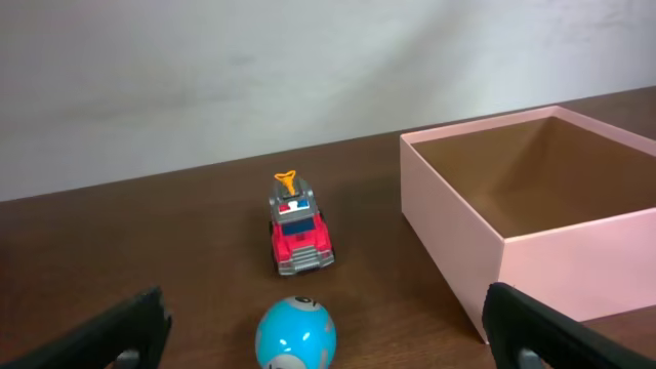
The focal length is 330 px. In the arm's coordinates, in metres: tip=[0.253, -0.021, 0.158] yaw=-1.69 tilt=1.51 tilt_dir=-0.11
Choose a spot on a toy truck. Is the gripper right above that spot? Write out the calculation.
Toy truck: at (301, 251)
Spot straight below the gripper: below the picture
Gap right in the picture ≈ -0.044 m
Gap up in the picture ≈ 0.186 m
Picture right, in the arm's axes = (cos(yaw), sin(yaw)) = (cos(-1.69), sin(-1.69)) = (-0.119, -0.993)
Picture up, in the arm's axes = (-sin(yaw), cos(yaw)) = (0.993, -0.119)
Move = gap right × picture right + gap up × picture up = -0.044 × (-0.119, -0.993) + 0.186 × (0.993, -0.119) = (0.190, 0.022) m
New position = tip + move = (0.253, -0.021) + (0.190, 0.022) = (0.443, 0.001) m
Length of the move = √(0.190² + 0.022²) = 0.191 m
Lined up (within 0.02 m)? 0.191 ≥ 0.02, so no
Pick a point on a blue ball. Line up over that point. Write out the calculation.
Blue ball: at (297, 334)
Spot straight below the gripper: below the picture
Gap right in the picture ≈ -0.036 m
Gap up in the picture ≈ 0.080 m
Picture right, in the arm's axes = (cos(yaw), sin(yaw)) = (cos(-1.69), sin(-1.69)) = (-0.119, -0.993)
Picture up, in the arm's axes = (-sin(yaw), cos(yaw)) = (0.993, -0.119)
Move = gap right × picture right + gap up × picture up = -0.036 × (-0.119, -0.993) + 0.080 × (0.993, -0.119) = (0.084, 0.026) m
New position = tip + move = (0.253, -0.021) + (0.084, 0.026) = (0.337, 0.005) m
Length of the move = √(0.084² + 0.026²) = 0.088 m
Lined up before moving (within 0.02 m)? 0.088 ≥ 0.02, so no
